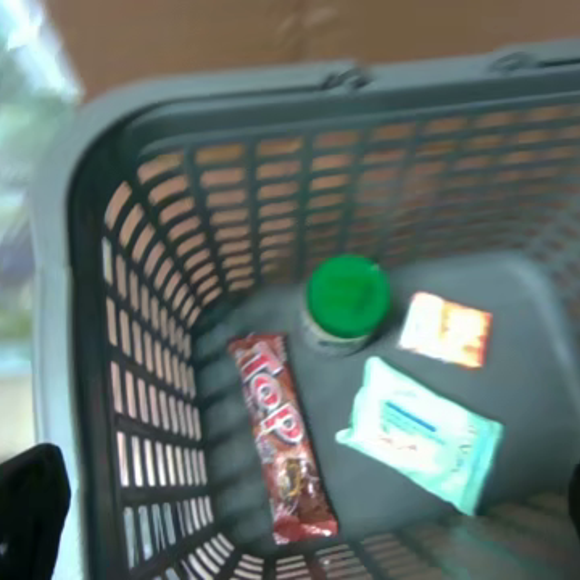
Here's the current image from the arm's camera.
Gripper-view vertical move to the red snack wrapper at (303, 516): down
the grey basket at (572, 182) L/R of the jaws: right
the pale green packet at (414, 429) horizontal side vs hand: right
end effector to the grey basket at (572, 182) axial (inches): 13.9
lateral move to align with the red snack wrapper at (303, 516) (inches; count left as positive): +0.4
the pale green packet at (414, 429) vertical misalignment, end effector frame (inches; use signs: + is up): -9.0
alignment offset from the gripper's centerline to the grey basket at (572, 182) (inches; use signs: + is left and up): -8.3, -1.4
